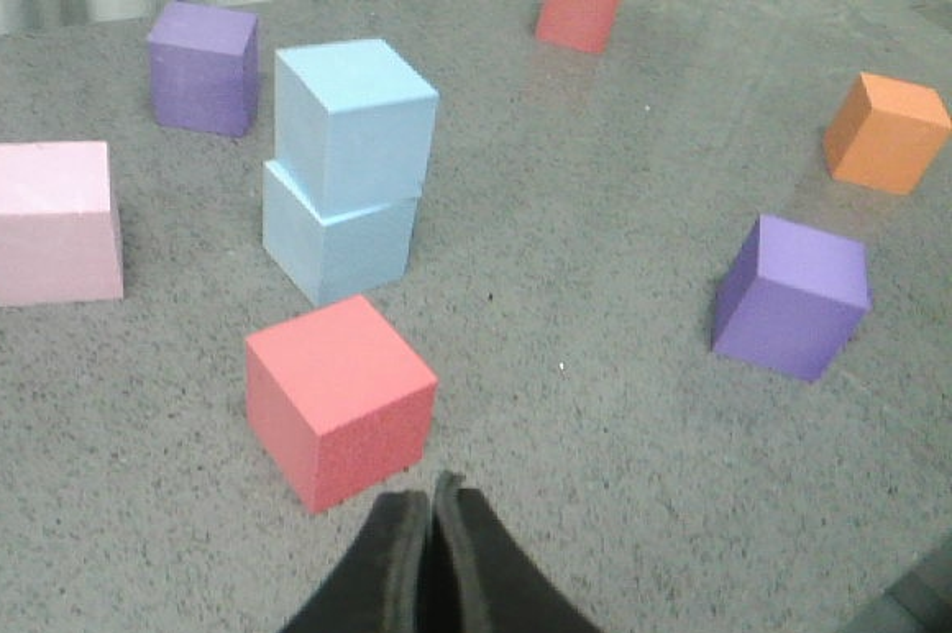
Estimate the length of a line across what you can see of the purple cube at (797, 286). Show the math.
Physical size: about 8.1 cm
Opposite edges: (773, 368), (815, 230)
Size in pixels = sqrt((815 - 773)^2 + (368 - 230)^2) = 144 px
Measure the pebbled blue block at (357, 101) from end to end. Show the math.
Physical size: about 8.3 cm
Opposite edges: (357, 41), (357, 209)
Size in pixels = 209 - 41 = 168 px
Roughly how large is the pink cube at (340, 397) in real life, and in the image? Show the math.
Physical size: about 8.3 cm
Opposite edges: (300, 317), (382, 480)
Size in pixels = sqrt((382 - 300)^2 + (480 - 317)^2) = 182 px
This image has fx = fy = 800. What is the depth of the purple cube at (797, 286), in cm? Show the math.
Depth = focal length * physical size / size in pixels = 800 * 8.1 / 144 = 45.0 cm
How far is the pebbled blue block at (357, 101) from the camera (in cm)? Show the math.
Depth = focal length * physical size / size in pixels = 800 * 8.3 / 168 = 39.5 cm
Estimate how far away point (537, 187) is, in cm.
55.8
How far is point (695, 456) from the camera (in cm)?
41.2
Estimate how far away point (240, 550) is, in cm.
34.0
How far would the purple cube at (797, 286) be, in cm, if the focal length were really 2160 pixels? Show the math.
Depth = focal length * physical size / size in pixels = 2160 * 8.1 / 144 = 121.5 cm
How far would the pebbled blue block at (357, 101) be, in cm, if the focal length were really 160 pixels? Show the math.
Depth = focal length * physical size / size in pixels = 160 * 8.3 / 168 = 7.9 cm
